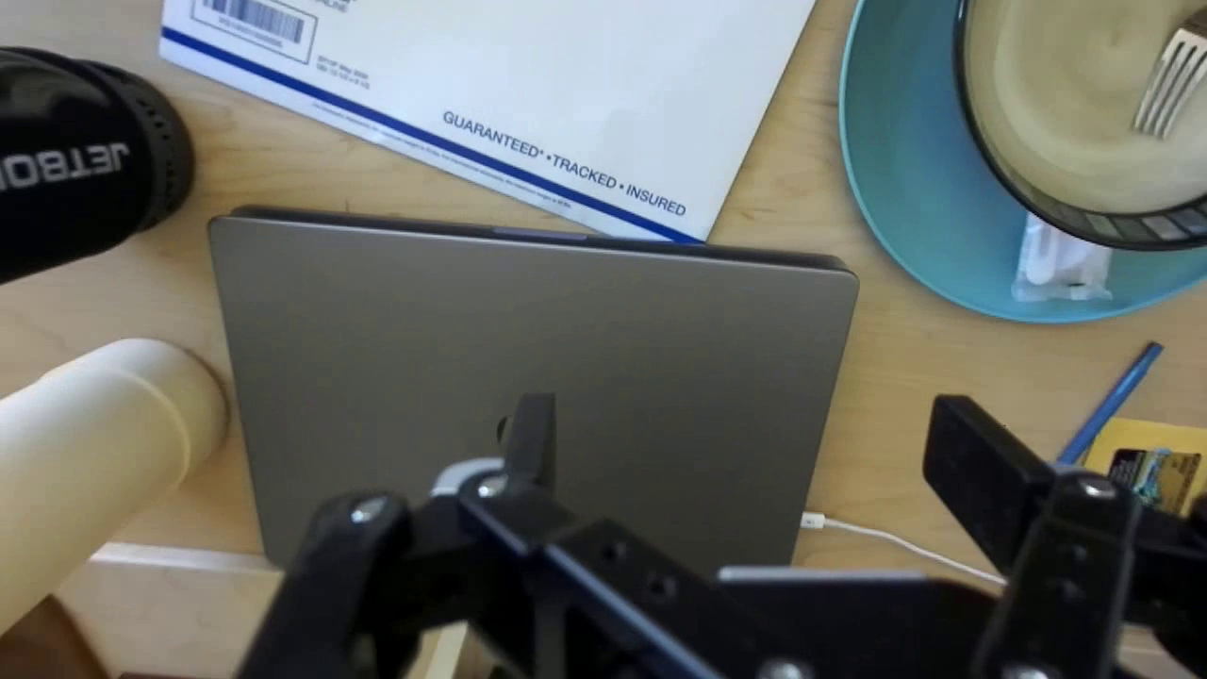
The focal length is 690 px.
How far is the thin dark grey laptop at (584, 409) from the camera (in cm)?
42.4
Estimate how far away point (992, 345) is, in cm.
42.2
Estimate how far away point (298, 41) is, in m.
0.371
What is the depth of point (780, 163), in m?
0.391
